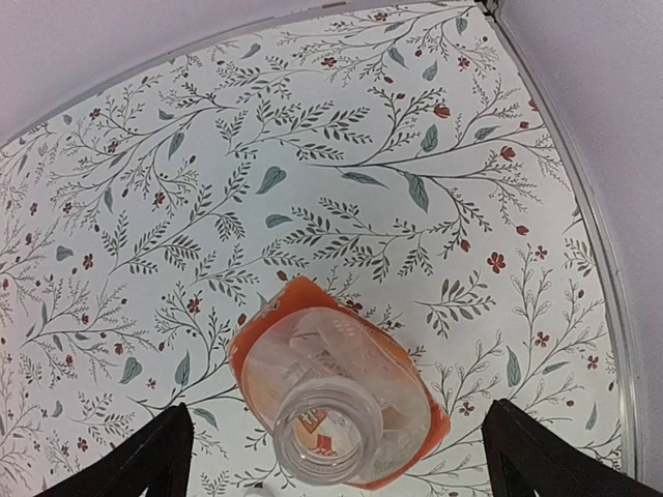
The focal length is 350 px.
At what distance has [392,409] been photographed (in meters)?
0.121

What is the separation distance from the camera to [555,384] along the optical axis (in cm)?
24.8

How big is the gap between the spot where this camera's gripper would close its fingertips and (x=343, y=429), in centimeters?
2.6

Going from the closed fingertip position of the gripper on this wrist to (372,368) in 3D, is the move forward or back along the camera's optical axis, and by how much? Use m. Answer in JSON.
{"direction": "forward", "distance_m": 0.034}

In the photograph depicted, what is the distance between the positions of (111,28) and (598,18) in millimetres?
522

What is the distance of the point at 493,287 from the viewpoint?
27.2 cm

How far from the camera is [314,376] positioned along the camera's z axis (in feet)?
0.409

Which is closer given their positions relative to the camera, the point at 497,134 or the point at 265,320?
the point at 265,320

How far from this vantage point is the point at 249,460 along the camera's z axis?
0.259 m

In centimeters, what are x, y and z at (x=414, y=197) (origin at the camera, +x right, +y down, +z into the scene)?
(7.0, -4.2, 29.5)

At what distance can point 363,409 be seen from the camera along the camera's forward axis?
11.7 cm

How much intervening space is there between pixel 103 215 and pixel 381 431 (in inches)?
13.71

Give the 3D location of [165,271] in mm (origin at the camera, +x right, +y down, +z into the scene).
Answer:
(-155, 23, 301)

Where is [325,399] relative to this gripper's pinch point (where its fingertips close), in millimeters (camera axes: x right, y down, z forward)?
(-4, 2, 24)

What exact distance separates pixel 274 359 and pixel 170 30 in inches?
16.04

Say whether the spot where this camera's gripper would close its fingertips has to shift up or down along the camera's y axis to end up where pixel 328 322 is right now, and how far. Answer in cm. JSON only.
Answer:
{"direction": "up", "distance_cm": 2.2}

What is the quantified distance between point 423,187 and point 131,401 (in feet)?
1.103

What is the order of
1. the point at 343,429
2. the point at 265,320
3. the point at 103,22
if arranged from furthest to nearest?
the point at 103,22 → the point at 265,320 → the point at 343,429

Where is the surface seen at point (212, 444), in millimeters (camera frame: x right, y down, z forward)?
(-105, 173, 263)

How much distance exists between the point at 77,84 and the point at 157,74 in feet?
0.448

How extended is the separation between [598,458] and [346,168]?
36.8cm

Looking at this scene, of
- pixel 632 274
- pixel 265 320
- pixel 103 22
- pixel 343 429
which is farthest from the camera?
pixel 103 22

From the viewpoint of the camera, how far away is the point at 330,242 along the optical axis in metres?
0.293

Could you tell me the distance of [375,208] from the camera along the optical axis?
0.969ft

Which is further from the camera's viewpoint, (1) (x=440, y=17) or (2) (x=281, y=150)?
(1) (x=440, y=17)

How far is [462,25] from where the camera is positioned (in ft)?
1.094

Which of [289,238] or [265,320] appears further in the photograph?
[289,238]
